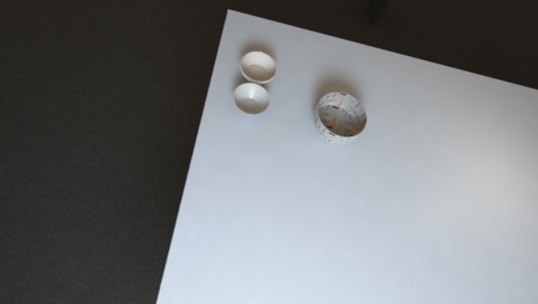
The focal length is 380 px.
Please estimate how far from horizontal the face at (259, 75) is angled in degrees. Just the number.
0
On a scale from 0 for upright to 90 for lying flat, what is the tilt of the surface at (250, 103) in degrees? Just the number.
90
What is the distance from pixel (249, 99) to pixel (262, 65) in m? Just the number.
0.139
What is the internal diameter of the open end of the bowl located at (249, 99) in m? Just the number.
0.107
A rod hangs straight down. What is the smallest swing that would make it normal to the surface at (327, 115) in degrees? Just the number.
0
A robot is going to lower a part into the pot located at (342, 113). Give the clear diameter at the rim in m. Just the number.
0.153
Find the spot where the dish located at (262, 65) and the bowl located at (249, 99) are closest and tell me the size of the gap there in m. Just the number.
0.009
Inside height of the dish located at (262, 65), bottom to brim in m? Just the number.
0.037
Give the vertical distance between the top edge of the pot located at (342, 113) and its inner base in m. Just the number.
0.062
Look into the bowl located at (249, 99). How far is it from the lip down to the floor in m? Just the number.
0.037
